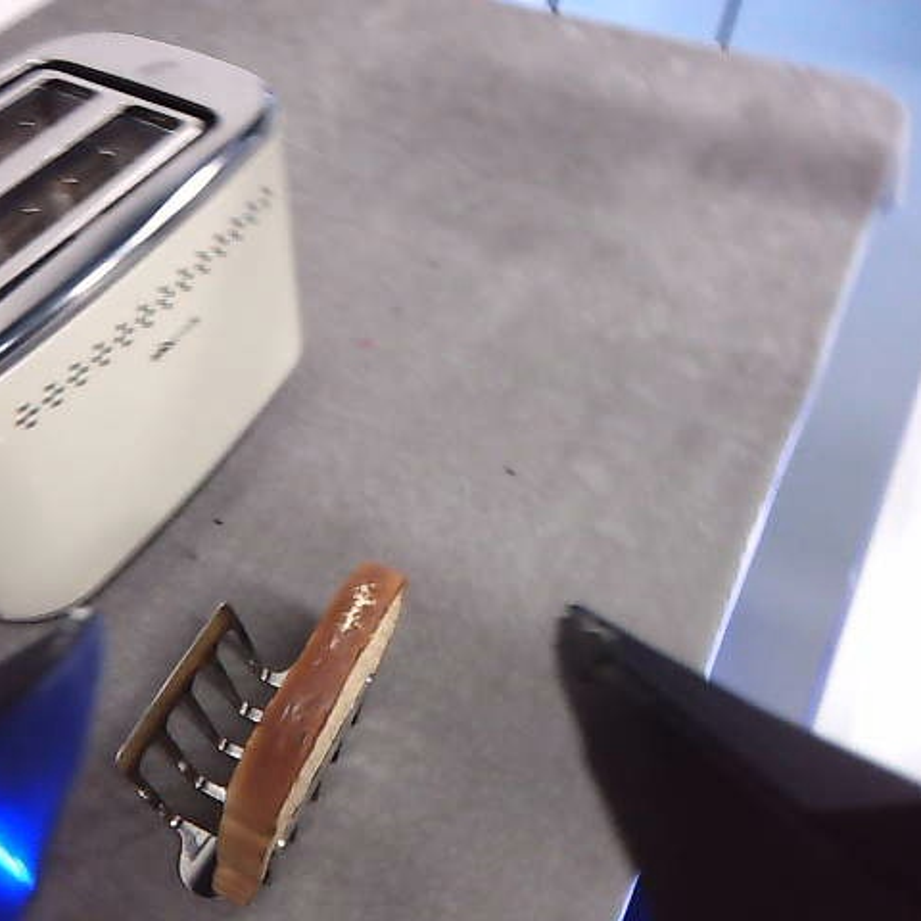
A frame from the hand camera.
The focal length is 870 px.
* **planar fingertip move to the brown crust:** 0.6 cm to the left and 8.8 cm down.
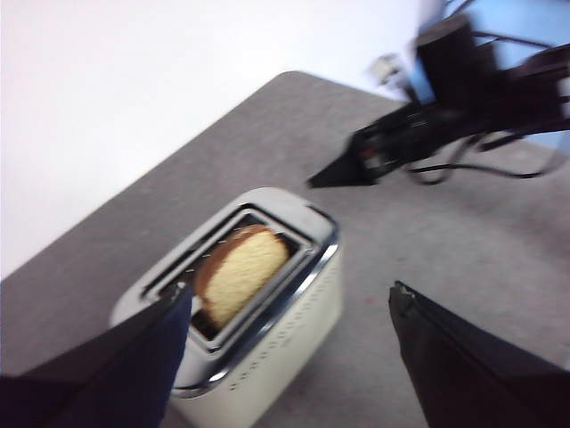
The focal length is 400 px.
* **planar fingertip move to the toaster:** 5.1 cm to the left and 19.2 cm down.
